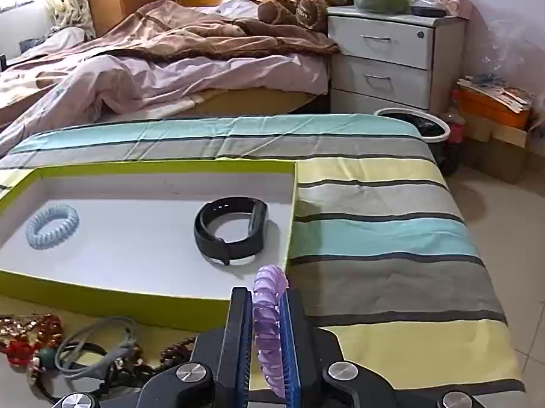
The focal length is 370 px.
Check this for me: is the black wristband wider than 2 centimetres? Write 1 for yes and 0 for no. 1
What horizontal direction, left or right, takes the tray at pixel (132, 258) to the purple coil in this picture? right
If the purple coil were pushed to the tray at pixel (132, 258), would it move closer to the viewer or farther from the viewer? farther
